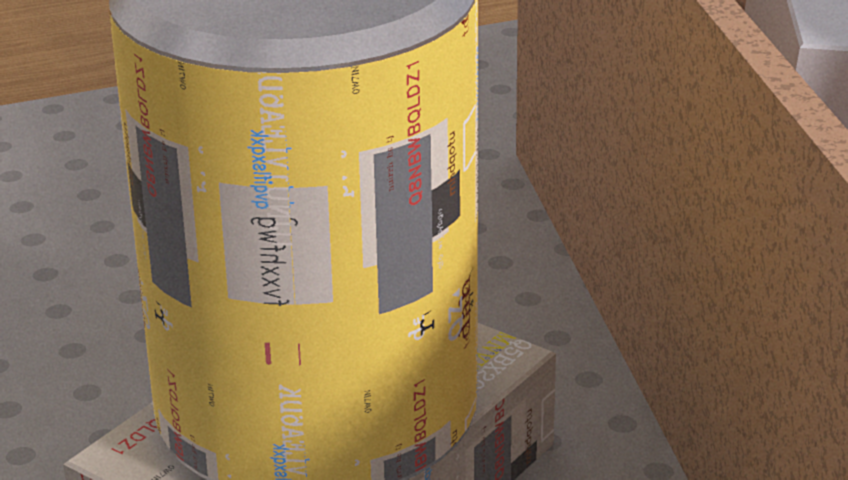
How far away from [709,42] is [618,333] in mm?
122

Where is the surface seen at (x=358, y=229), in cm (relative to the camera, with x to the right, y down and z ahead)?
(-1.3, -0.2, 36.7)

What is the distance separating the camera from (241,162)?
358 mm

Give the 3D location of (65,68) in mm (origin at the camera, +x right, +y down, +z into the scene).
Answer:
(-398, -190, 2075)

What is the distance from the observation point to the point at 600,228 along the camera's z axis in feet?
1.666

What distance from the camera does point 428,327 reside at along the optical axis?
1.277 ft

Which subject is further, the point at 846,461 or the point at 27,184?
the point at 27,184

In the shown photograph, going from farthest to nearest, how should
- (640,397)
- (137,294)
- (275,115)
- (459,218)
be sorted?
(137,294) > (640,397) > (459,218) > (275,115)

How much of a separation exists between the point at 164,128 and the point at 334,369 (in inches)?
2.40

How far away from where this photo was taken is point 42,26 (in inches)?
85.48

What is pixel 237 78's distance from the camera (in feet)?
1.143

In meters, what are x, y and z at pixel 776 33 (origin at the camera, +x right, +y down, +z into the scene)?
(0.090, -0.053, 0.477)

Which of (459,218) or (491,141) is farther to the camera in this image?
(491,141)

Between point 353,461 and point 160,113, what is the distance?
0.284 ft

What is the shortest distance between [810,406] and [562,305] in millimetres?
160

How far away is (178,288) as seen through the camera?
38.2 cm

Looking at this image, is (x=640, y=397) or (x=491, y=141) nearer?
(x=640, y=397)

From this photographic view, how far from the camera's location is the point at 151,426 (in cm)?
42.9

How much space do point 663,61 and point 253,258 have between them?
12.0 cm

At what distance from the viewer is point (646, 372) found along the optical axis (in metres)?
0.480

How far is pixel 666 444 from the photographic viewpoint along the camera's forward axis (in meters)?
0.468

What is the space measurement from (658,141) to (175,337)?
5.08 inches

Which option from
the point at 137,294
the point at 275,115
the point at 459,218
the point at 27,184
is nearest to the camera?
the point at 275,115
